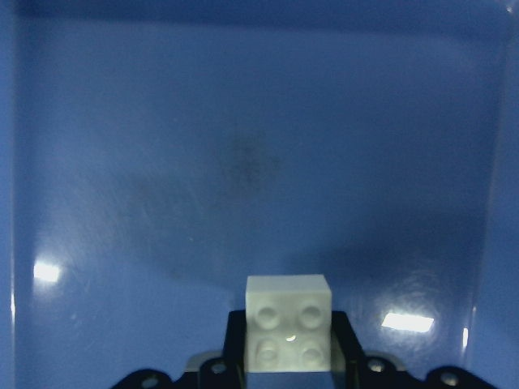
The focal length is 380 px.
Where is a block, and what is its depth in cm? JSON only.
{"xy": [287, 307], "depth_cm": 14.5}
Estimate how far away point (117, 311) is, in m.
0.18
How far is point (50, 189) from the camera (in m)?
0.18
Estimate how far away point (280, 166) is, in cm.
16.9
